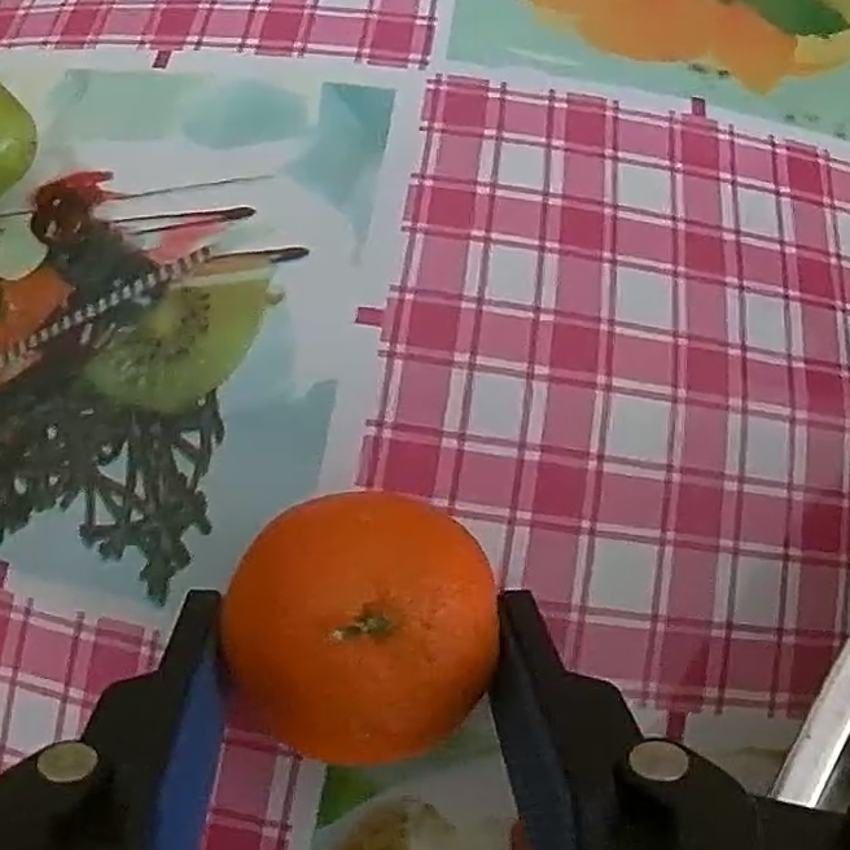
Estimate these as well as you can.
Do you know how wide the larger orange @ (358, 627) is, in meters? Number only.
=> 0.037
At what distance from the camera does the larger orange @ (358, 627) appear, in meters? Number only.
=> 0.096
